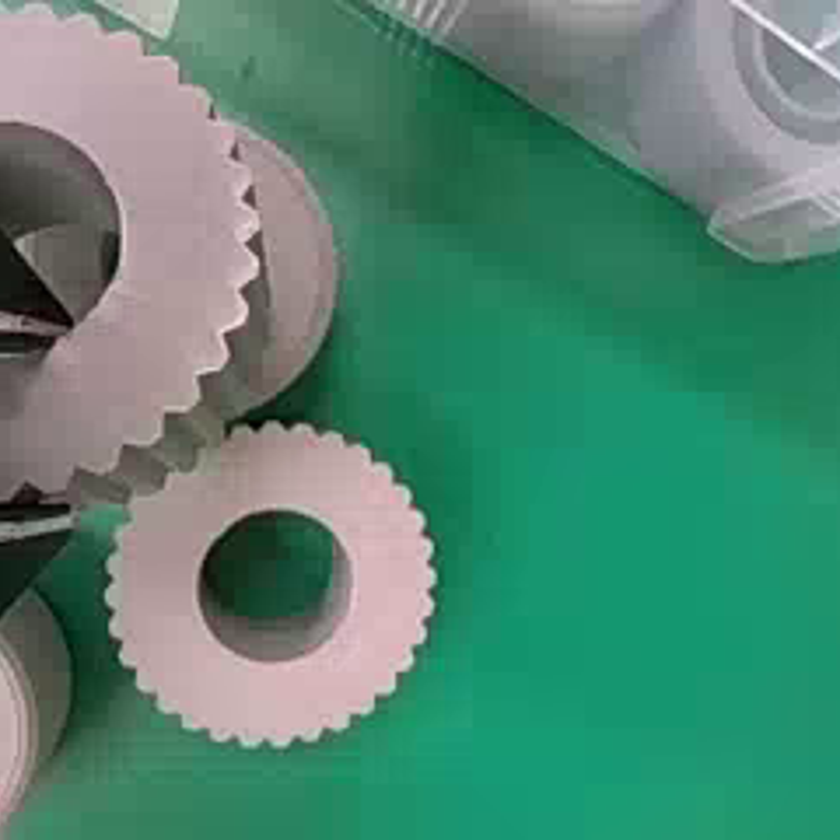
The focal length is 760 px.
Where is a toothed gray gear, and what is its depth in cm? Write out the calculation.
Position in the image: (264, 684)
Endpoints: (142, 684), (411, 495)
Size in pixels = sqrt((411 - 142)^2 + (684 - 495)^2) = 329 px
True size: about 10.3 cm
Distance from the camera = focal length * true size / size in pixels = 760 * 10.3 / 329 = 23.8 cm
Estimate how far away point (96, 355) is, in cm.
14.6
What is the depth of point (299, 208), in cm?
23.8
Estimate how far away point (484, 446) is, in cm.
30.6
